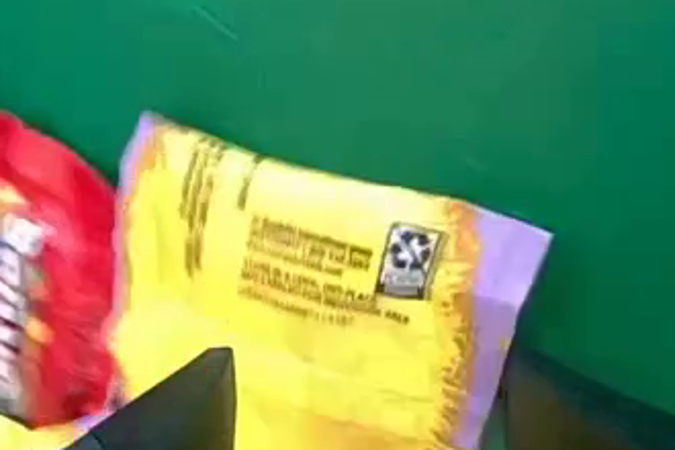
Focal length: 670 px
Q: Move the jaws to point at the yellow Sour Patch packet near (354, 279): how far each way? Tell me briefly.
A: 0.004 meters to the left and 0.015 meters up.
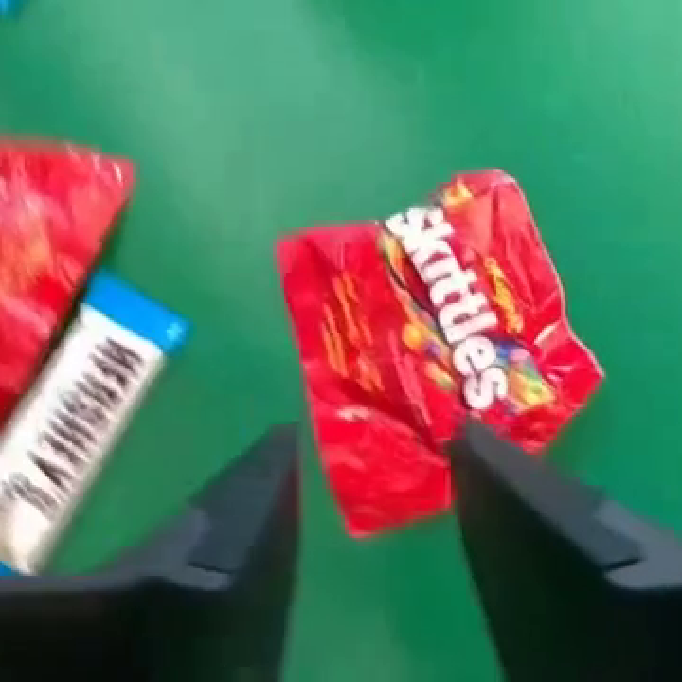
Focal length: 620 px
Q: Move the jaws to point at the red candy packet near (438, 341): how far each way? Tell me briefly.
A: 0.017 meters to the right and 0.001 meters up.
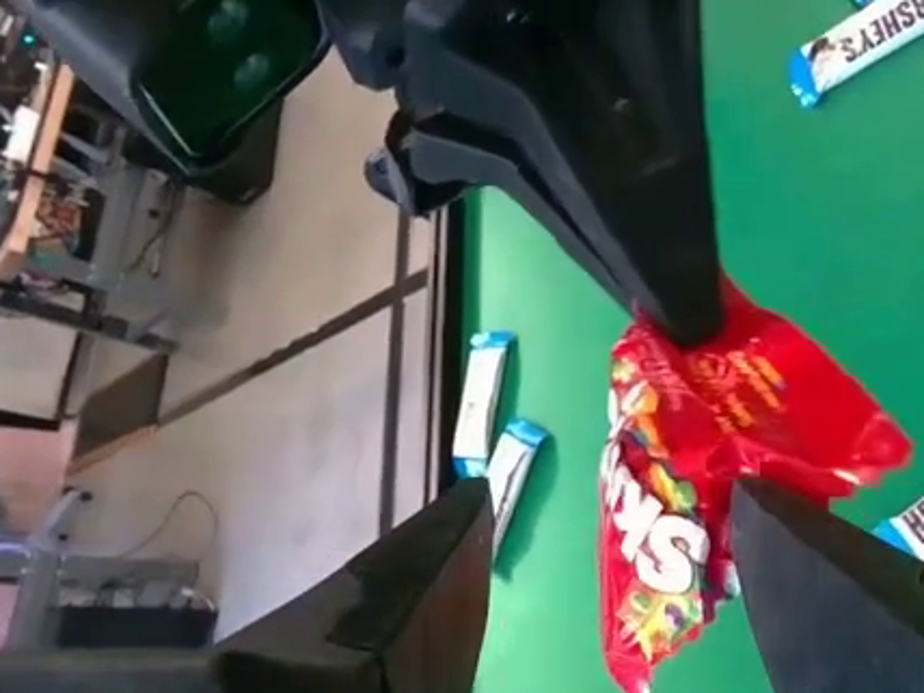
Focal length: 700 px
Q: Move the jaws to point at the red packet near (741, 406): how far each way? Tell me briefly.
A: 0.023 meters to the right and 0.010 meters up.
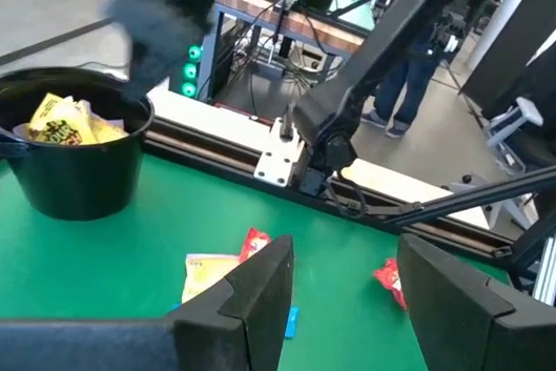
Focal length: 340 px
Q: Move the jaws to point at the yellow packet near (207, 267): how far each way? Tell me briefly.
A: 0.133 meters to the left and 0.150 meters down.
